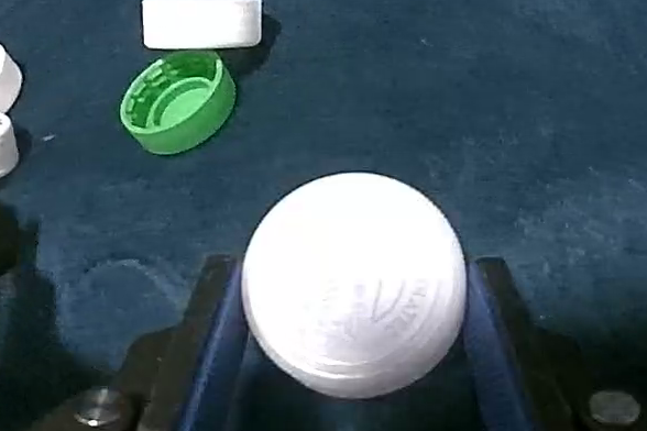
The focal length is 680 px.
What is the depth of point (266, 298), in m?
0.11
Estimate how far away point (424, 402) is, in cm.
11.8
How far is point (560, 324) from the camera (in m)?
0.12
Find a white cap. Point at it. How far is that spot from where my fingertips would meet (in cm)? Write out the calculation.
Where the fingertips would meet: at (350, 308), depth ≈ 12.9 cm
White cap: at (352, 279), depth ≈ 11.1 cm
Forward = object depth - fingertip depth = 11.1 - 12.9 = -1.8 cm
Right of the fingertips ≈ 0.0 cm
Down from the fingertips ≈ -1.0 cm
Straight-line distance = √(forward² + right² + down²) = √((-1.8)² + 0.0² + (-1.0)²) = 2.1 cm
